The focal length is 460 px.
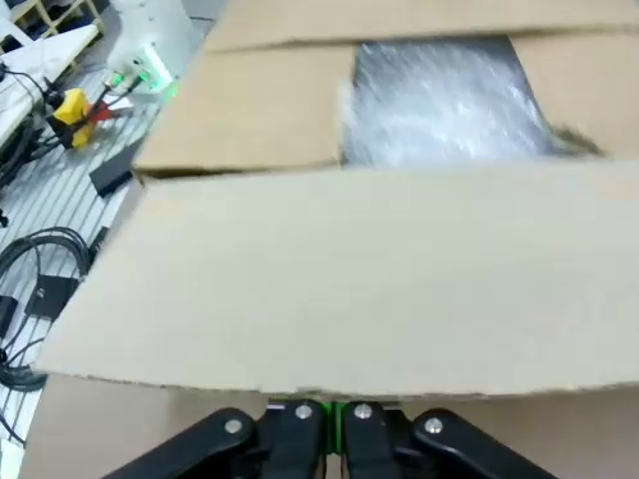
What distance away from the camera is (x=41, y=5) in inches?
90.58

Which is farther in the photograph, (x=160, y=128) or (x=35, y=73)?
(x=35, y=73)

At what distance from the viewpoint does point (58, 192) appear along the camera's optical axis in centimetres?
67.2

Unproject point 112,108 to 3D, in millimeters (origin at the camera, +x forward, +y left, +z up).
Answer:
(751, 376, 238)

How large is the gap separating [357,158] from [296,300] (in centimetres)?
9.4

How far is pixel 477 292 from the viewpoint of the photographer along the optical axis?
0.541 ft

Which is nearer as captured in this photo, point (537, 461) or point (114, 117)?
point (537, 461)

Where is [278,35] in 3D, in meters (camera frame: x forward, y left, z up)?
(0.314, 0.030, 0.150)

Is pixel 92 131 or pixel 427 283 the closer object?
pixel 427 283

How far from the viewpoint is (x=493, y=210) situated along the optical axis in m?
0.189

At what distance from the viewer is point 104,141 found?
0.728 meters

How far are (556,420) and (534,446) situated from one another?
0.020 meters

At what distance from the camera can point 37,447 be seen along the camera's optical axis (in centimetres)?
26.5

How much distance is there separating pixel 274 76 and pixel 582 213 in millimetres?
202

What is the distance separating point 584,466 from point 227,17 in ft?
1.361

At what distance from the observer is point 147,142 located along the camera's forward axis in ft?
0.858

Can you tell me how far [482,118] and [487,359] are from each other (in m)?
0.155

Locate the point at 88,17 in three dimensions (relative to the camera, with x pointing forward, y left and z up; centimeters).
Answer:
(274.4, 165.7, 160.2)

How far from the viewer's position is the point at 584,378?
0.436 feet

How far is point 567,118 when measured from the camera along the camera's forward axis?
0.216 metres

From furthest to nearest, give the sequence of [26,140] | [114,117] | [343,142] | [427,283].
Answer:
[114,117] > [26,140] > [343,142] > [427,283]

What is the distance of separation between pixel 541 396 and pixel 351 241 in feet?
0.491

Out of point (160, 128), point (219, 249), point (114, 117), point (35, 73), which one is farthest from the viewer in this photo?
point (35, 73)
